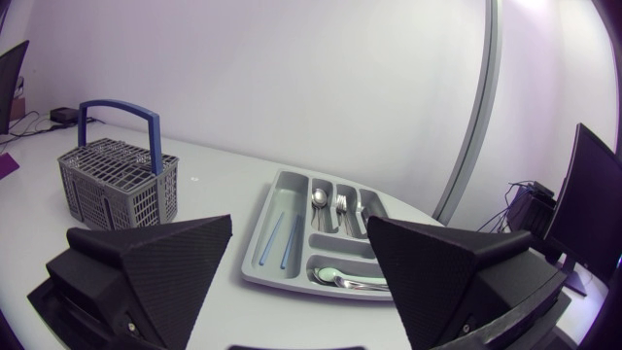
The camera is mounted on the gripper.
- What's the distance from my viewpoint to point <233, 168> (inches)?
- 25.9 in.
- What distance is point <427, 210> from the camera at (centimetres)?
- Point <427, 210> sits about 90.1 cm away.
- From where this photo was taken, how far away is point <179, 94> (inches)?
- Depth: 28.6 in.
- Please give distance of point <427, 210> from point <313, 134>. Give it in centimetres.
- It comes to 64.3 cm.
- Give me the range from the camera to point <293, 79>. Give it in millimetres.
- Depth: 724 mm.
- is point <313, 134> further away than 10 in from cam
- Yes
